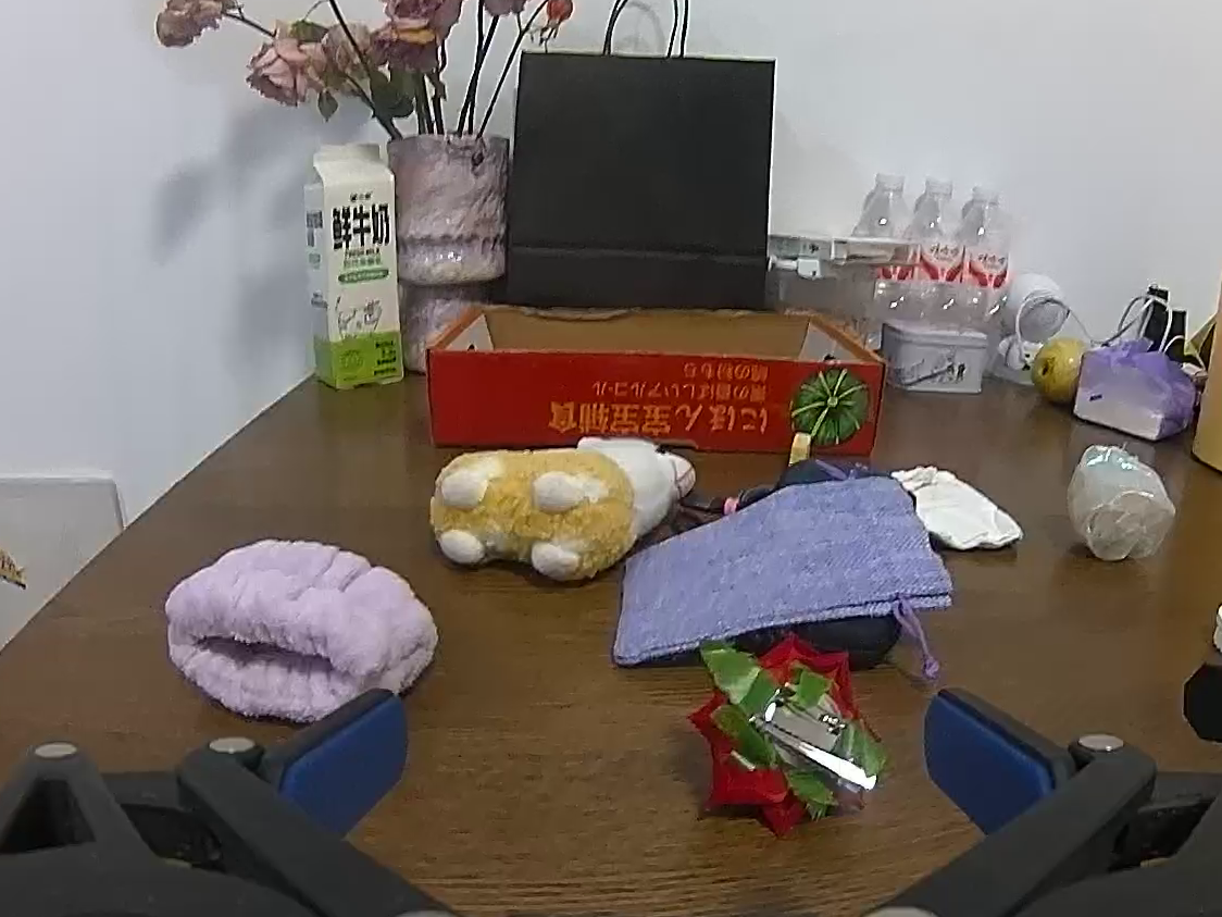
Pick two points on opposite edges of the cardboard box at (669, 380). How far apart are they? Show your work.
Real size ≈ 32.3 cm
Edge pixels: (428, 374), (881, 386)
Apparent size = sqrt((881 - 428)^2 + (386 - 374)^2) = 453 px
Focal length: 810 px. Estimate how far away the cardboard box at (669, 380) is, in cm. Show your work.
Depth = focal length * real size / apparent size = 810 * 32.3 / 453 = 57.8 cm
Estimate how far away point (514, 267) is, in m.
0.763
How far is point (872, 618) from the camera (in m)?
0.316
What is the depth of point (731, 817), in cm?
24.1
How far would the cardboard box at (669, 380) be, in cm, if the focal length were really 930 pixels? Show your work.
Depth = focal length * real size / apparent size = 930 * 32.3 / 453 = 66.3 cm
